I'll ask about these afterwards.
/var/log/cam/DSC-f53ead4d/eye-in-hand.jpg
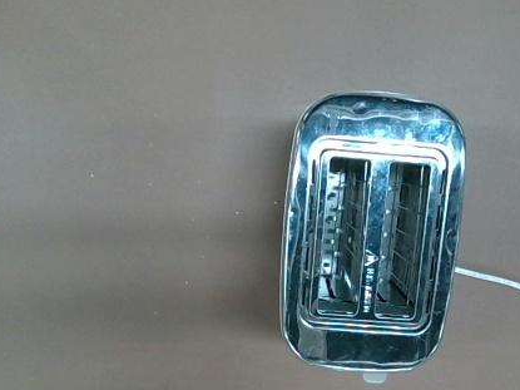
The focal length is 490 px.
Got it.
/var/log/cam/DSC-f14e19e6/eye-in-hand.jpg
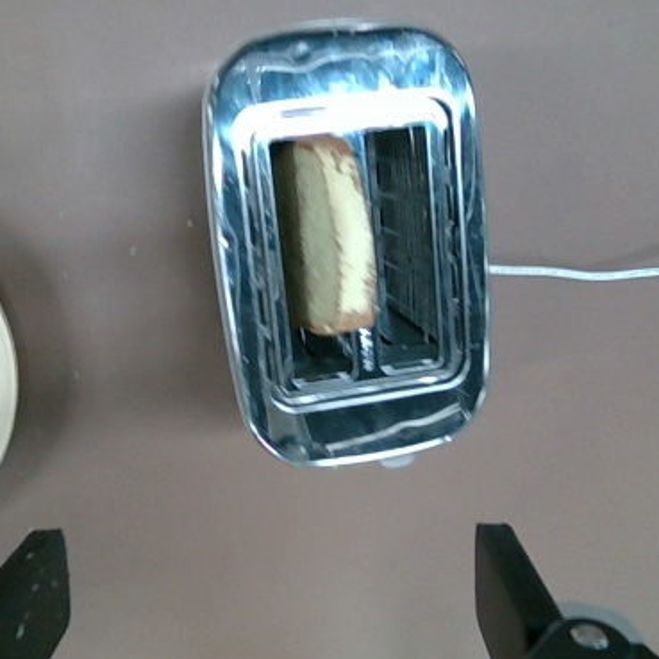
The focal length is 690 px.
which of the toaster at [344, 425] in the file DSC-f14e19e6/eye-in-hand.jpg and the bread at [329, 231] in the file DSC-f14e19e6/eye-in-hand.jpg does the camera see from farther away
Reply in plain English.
From the camera's viewpoint, the farther of the toaster at [344, 425] in the file DSC-f14e19e6/eye-in-hand.jpg and the bread at [329, 231] in the file DSC-f14e19e6/eye-in-hand.jpg is the toaster.
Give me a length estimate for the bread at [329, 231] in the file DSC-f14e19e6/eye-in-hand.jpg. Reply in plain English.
Measured end to end, the bread at [329, 231] in the file DSC-f14e19e6/eye-in-hand.jpg is approximately 10.2 cm.
